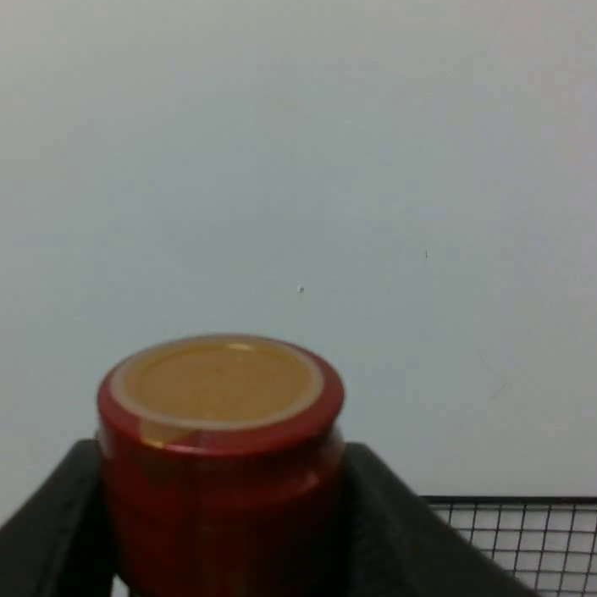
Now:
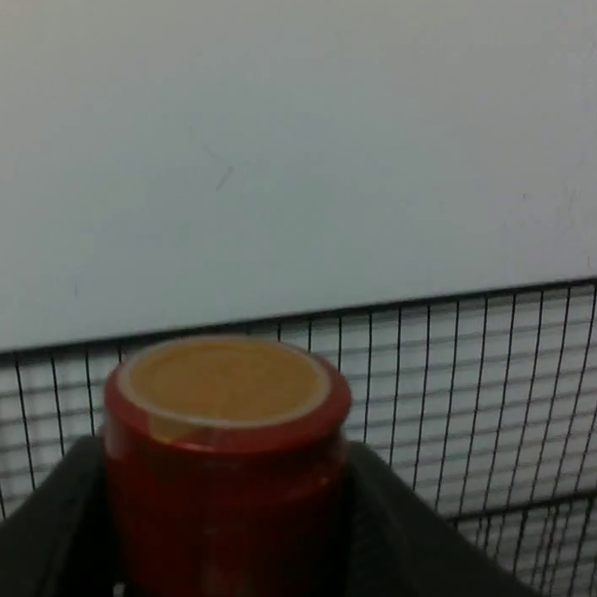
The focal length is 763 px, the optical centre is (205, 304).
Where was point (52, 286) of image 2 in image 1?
hidden
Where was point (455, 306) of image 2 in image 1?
out of view
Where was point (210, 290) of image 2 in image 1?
hidden
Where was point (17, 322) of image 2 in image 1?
hidden
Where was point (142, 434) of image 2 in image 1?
on the gripper
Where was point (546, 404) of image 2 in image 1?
out of view
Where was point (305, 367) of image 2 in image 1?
on the gripper
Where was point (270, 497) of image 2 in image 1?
on the gripper
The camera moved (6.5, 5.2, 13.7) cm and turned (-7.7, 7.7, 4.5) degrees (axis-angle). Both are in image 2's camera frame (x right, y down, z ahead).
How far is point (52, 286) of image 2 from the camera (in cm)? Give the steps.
Same point in image 1: hidden, so can't triangulate
Depth by eye ≈ 42.7 cm
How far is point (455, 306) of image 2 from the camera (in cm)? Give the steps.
Same point in image 1: out of view, so can't triangulate
Depth by eye ≈ 46.8 cm
